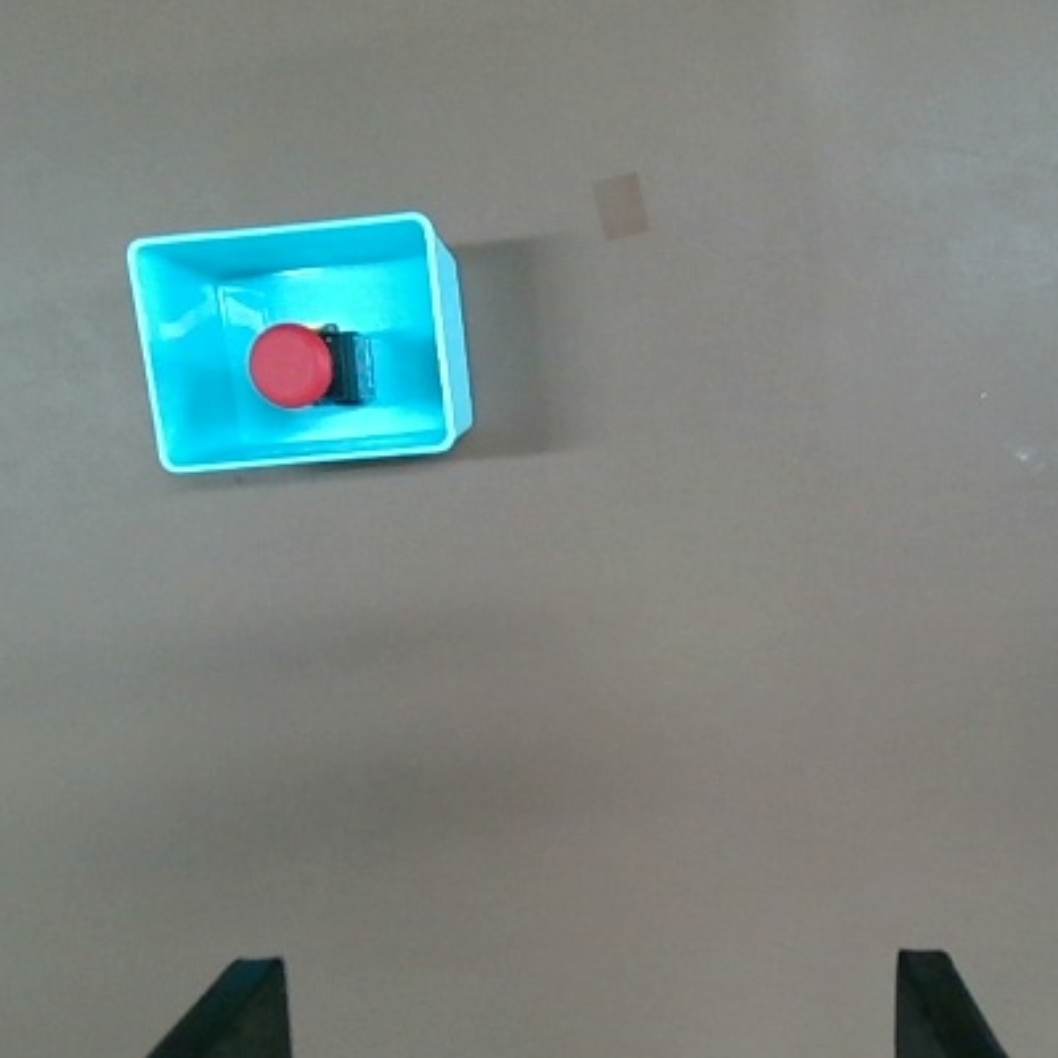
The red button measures 0.037 meters across.
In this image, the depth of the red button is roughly 0.470 meters.
